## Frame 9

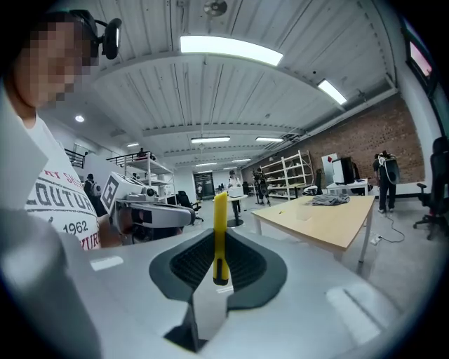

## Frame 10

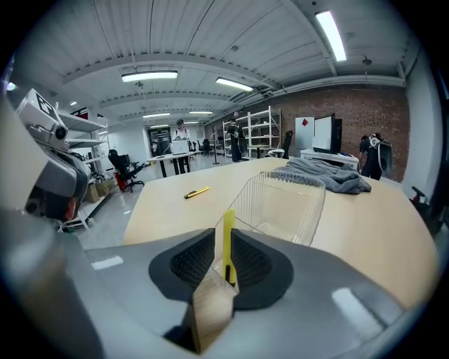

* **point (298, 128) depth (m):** 2.5
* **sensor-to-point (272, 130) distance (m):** 3.7
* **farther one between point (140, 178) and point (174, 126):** point (174, 126)
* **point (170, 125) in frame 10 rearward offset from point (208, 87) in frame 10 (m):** 2.0
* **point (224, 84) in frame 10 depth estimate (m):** 3.0
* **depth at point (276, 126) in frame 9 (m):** 3.5
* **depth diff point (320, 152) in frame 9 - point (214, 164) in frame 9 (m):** -2.6
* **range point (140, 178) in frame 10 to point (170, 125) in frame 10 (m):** 3.4
